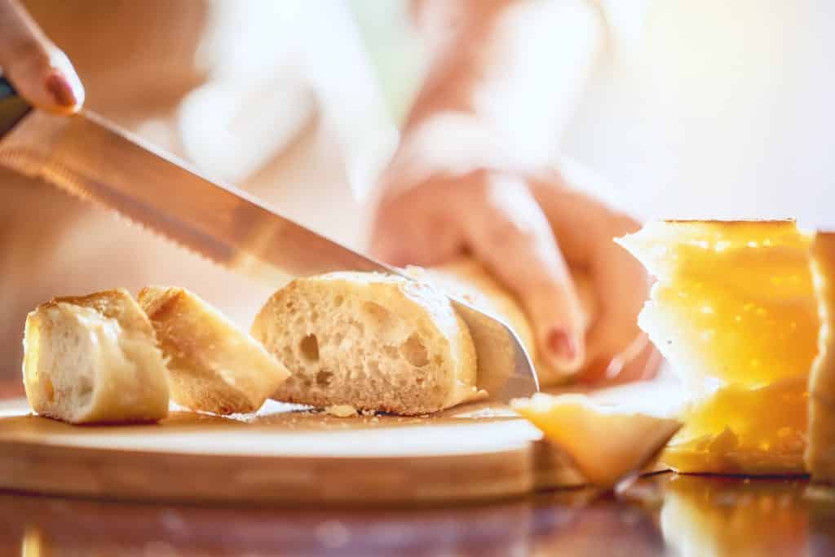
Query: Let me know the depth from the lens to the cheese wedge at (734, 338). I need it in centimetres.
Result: I'd say 49.5 centimeters.
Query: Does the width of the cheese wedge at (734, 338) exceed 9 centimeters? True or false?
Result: false
